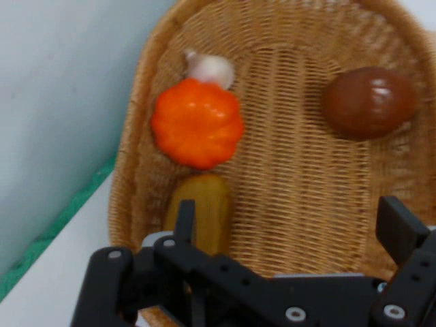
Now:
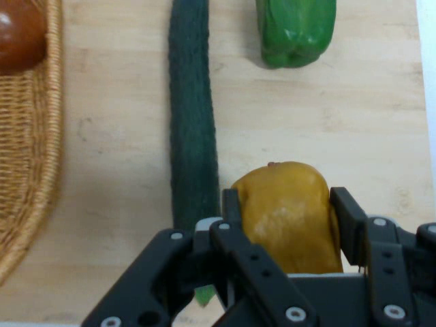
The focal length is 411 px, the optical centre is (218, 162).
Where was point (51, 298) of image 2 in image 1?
out of view
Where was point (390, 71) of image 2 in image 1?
out of view
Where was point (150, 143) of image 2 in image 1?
out of view
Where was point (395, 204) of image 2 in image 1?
out of view
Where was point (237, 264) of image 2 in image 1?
on the gripper
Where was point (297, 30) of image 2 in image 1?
out of view
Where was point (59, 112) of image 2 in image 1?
out of view
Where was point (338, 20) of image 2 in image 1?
out of view
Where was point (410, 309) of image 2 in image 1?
on the gripper
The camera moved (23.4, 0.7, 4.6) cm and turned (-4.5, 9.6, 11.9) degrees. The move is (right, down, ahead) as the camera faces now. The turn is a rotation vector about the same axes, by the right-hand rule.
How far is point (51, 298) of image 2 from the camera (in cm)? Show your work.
In image 1: out of view, so can't triangulate
Depth by eye: about 32.3 cm
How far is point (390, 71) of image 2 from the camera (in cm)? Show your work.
In image 1: out of view, so can't triangulate
Depth by eye: about 38.1 cm
